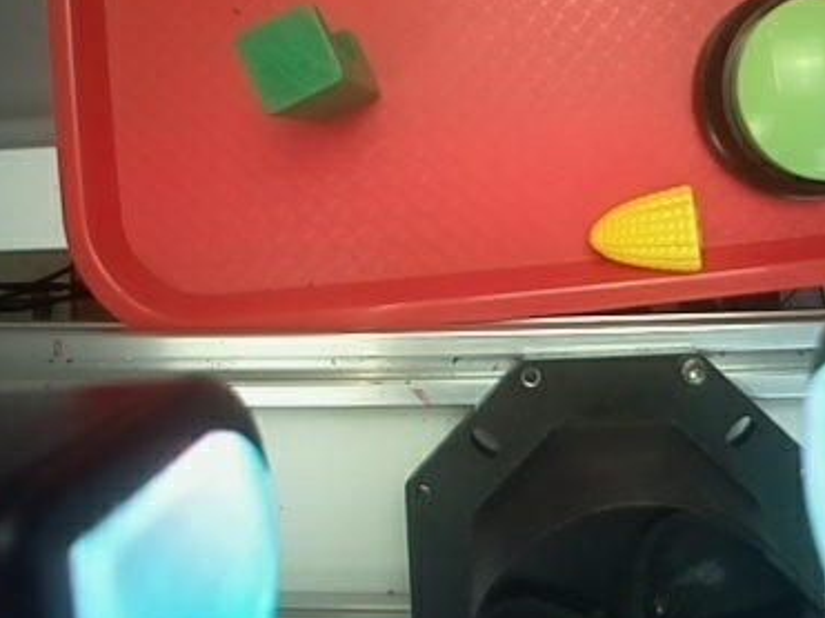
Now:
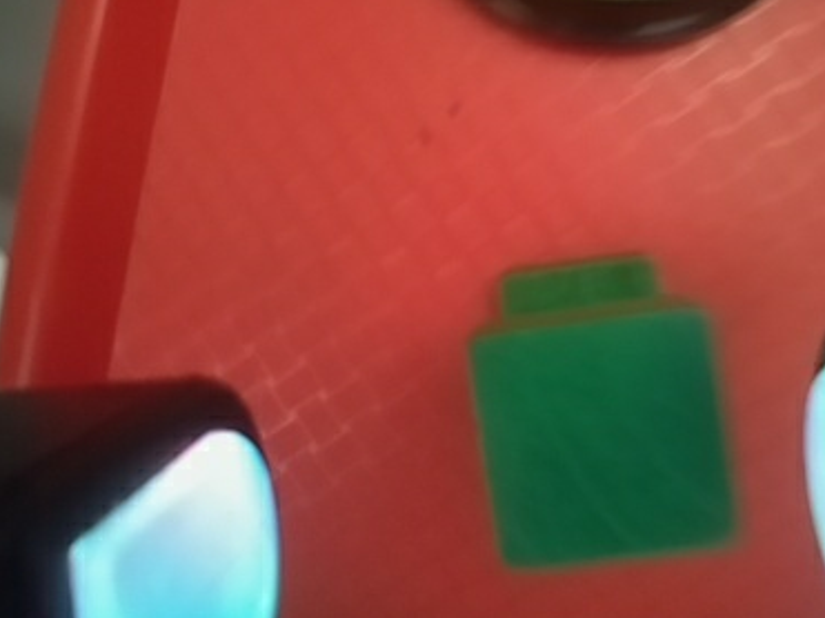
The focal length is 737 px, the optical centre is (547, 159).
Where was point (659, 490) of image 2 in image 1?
[313, 66]
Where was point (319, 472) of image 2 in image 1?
[230, 181]
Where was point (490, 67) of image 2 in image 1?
out of view
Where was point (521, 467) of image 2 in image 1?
[265, 74]
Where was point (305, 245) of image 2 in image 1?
[195, 78]
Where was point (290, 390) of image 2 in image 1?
[206, 147]
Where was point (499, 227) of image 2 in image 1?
hidden
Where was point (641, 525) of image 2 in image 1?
[310, 80]
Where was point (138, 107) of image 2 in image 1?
[99, 38]
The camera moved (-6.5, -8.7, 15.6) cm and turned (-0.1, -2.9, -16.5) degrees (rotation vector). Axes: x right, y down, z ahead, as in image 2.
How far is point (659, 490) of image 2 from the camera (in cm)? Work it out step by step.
Same point in image 1: (313, 66)
Lens distortion: small
Without the rotation = (313, 66) rotated by (0.1, 2.9, 16.5) degrees = (388, 9)
Parallax in y = 9 − 490 = -481 px
Pixels from centre = 9 − 159 = -150 px
Depth = (focal length × move down − pixels from centre × move ahead) ÷ parallax = (737 × (-8.7) − (-150) × 15.6) ÷ (-481) = (-6411.9 − (-2340)) ÷ (-481) = -4071.9 ÷ (-481) = 8.5 cm
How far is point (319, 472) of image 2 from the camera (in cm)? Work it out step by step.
Same point in image 1: (230, 181)
Lens distortion: small
Without the rotation = (230, 181) rotated by (0.1, 2.9, 16.5) degrees = (280, 95)
Parallax in y = 95 − 472 = -377 px
Pixels from centre = 95 − 159 = -64 px
Depth = (focal length × move down − pixels from centre × move ahead) ÷ parallax = (737 × (-8.7) − (-64) × 15.6) ÷ (-377) = (-6411.9 − (-998.4)) ÷ (-377) = -5413.5 ÷ (-377) = 14.4 cm
